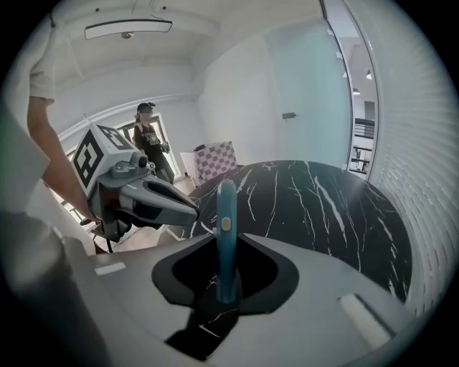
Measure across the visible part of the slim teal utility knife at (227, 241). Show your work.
True size ~ 1.7 cm
Endpoints: (216, 241), (236, 241)
Size in pixels = 236 - 216 = 20 px
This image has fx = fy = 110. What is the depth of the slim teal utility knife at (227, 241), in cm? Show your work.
Depth = focal length * true size / size in pixels = 110 * 1.7 / 20 = 9.3 cm
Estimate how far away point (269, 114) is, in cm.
148.3
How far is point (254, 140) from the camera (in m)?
1.90
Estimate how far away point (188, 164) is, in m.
1.71
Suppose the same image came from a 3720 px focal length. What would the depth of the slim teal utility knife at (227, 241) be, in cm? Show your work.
Depth = focal length * true size / size in pixels = 3720 * 1.7 / 20 = 316.2 cm
